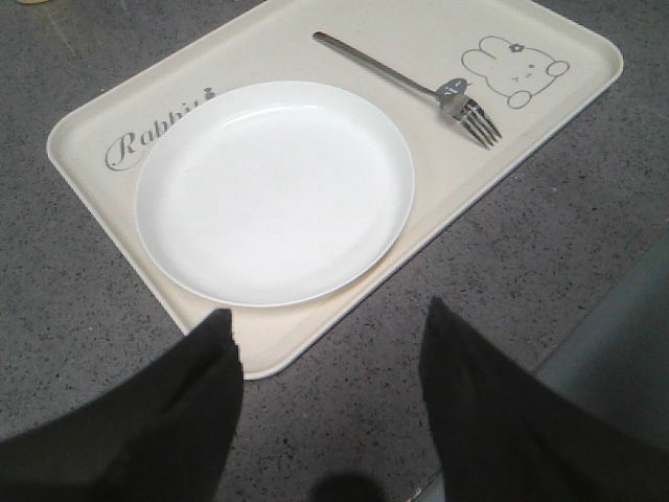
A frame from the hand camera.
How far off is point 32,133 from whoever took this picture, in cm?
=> 40.6
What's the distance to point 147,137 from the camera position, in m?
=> 0.392
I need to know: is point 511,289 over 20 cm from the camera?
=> Yes.
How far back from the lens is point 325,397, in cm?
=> 28.1
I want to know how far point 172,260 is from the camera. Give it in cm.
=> 32.4
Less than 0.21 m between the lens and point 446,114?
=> No.
